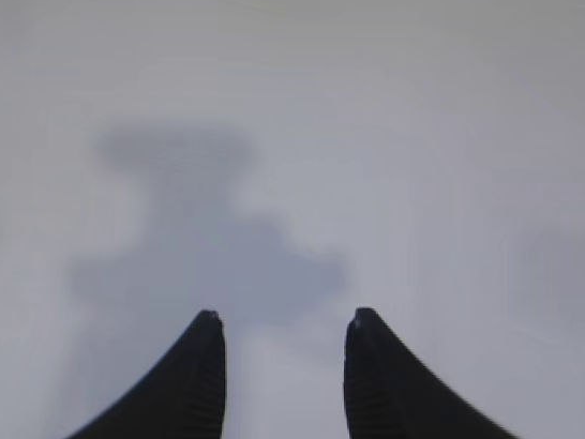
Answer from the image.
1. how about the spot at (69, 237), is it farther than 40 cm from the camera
no
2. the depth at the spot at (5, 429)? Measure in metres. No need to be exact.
0.30
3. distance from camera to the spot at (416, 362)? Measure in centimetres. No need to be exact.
9
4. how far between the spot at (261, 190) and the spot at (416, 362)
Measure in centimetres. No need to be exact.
26
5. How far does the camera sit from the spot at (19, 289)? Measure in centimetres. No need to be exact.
32
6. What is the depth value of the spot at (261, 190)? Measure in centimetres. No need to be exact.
35
